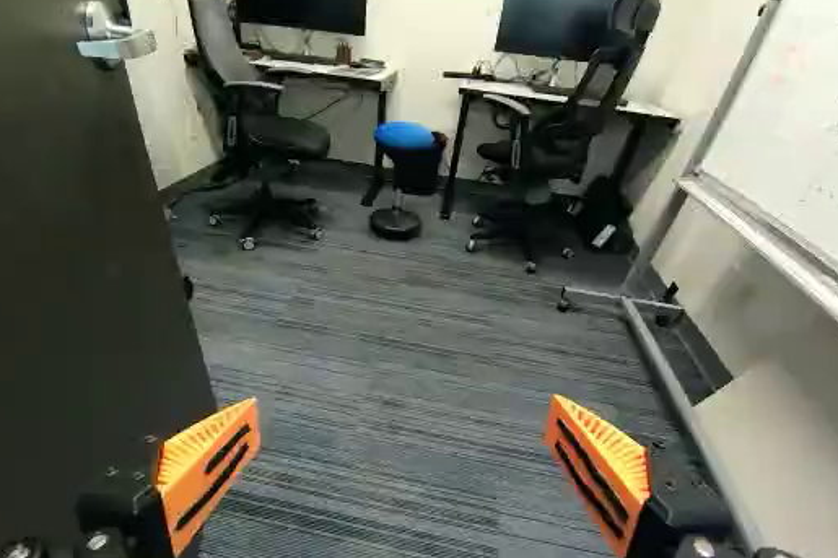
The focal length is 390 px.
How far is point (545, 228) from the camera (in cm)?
263.6
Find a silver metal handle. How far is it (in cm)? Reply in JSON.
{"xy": [109, 41], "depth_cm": 48.8}
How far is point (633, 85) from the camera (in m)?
2.471
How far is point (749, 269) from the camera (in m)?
1.463
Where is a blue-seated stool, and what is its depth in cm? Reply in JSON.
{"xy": [409, 143], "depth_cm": 195.5}
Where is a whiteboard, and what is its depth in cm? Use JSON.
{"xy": [807, 140], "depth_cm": 97.9}
